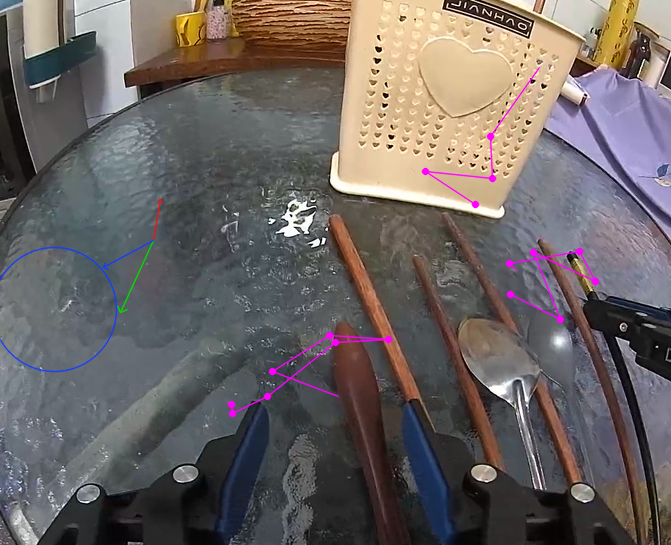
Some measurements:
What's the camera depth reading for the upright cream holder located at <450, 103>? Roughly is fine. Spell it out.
eighteen centimetres
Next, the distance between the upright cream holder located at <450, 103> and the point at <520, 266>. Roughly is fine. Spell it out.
eleven centimetres
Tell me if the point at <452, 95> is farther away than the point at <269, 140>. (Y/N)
N
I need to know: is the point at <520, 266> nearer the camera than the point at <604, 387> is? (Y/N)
N
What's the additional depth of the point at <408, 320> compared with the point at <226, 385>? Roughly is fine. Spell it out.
three centimetres
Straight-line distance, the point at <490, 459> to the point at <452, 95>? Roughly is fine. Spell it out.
nineteen centimetres
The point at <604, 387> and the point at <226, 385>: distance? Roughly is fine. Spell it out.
twenty centimetres
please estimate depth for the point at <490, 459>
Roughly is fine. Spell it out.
eleven centimetres
